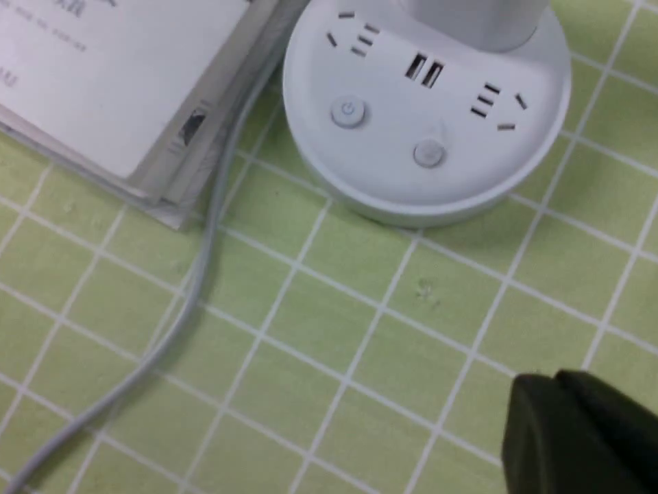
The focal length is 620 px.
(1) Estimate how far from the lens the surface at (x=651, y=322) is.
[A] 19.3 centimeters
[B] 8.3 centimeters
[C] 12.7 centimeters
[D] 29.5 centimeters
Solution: D
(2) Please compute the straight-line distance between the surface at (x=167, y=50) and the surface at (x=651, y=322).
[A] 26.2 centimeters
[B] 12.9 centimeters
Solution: A
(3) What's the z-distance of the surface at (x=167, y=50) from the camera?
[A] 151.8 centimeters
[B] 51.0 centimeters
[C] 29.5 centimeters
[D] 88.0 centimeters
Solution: C
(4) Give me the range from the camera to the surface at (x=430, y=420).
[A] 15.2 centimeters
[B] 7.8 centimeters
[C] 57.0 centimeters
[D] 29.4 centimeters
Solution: D
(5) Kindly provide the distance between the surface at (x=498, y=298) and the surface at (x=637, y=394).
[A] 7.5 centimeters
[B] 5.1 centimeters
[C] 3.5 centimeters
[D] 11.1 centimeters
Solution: A
